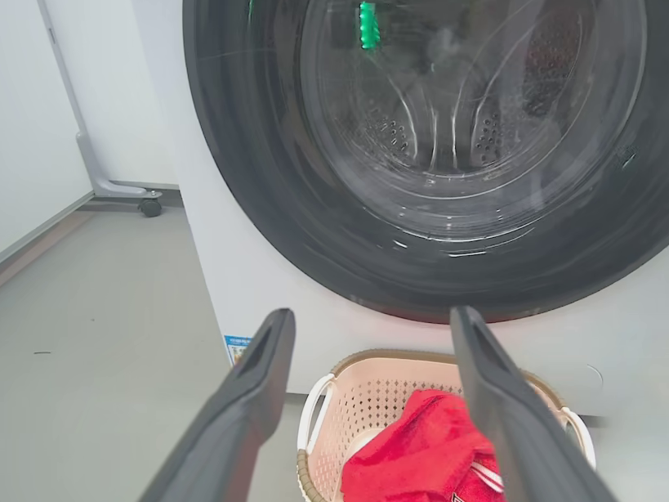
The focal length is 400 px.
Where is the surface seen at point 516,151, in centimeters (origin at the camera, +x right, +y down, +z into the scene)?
(18.6, -10.1, 39.6)

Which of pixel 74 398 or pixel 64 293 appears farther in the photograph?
pixel 64 293

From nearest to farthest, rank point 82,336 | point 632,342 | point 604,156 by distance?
point 604,156 < point 632,342 < point 82,336

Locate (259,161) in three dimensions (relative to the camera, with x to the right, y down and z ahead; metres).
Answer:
(-0.073, -0.088, 0.409)

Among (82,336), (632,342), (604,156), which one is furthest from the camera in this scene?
(82,336)

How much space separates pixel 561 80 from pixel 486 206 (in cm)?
13.6

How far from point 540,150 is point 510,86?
0.226 feet

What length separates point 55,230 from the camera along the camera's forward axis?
1001 millimetres

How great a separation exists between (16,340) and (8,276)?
0.23 metres

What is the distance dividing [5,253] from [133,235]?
24.6cm

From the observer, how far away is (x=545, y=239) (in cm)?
37.2

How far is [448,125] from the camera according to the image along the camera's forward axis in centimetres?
40.6

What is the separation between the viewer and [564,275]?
373 mm

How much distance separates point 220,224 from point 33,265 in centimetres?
63.1

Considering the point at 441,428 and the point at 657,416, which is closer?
the point at 441,428

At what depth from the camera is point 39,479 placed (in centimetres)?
46.4

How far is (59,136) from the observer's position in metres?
0.97

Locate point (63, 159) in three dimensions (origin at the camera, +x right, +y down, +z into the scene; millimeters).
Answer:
(-633, -215, 986)

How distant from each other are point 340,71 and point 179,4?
0.485 ft

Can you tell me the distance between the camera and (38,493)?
44.9 centimetres

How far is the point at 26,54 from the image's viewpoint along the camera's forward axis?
2.845ft

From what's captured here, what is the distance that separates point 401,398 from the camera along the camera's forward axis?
1.612ft

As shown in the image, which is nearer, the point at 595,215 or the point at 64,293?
the point at 595,215
